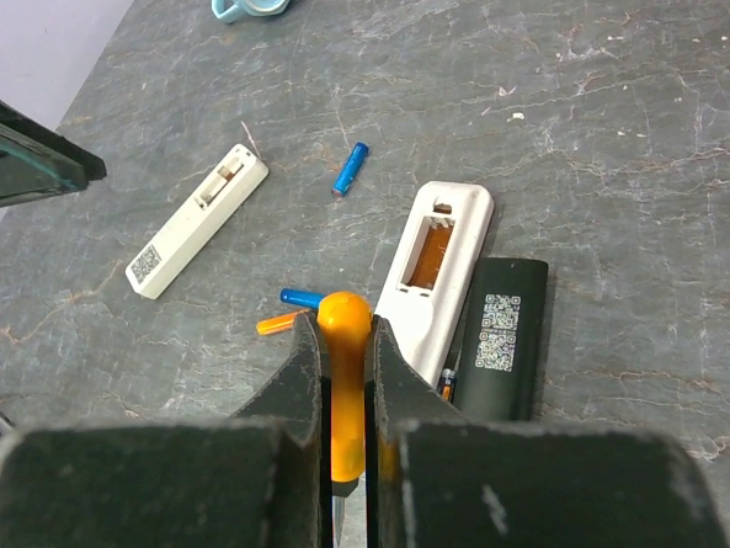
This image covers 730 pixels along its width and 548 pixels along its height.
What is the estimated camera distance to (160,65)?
558 mm

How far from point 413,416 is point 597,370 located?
193 mm

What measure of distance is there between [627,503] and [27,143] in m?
0.276

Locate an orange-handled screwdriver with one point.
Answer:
(347, 392)

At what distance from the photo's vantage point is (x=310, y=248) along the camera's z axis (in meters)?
0.352

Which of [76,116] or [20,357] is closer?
[20,357]

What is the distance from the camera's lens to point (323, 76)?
0.418 meters

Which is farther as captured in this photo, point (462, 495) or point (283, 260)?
point (283, 260)

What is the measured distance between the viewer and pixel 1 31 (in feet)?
1.990

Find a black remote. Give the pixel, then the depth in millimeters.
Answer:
(501, 336), 252 millimeters

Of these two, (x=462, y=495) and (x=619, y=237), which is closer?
(x=462, y=495)

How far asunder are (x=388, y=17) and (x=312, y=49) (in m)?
0.077

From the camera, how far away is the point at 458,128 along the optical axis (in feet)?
1.096

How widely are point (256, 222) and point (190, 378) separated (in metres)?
0.131

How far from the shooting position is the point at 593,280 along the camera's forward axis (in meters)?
0.257

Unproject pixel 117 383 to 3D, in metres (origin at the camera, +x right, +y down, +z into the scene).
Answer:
(-0.202, 0.089, 0.388)

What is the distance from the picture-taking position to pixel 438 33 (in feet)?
1.236

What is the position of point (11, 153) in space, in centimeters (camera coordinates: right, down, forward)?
(-16.9, -5.8, 22.4)

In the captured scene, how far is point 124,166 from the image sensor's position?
1.666ft
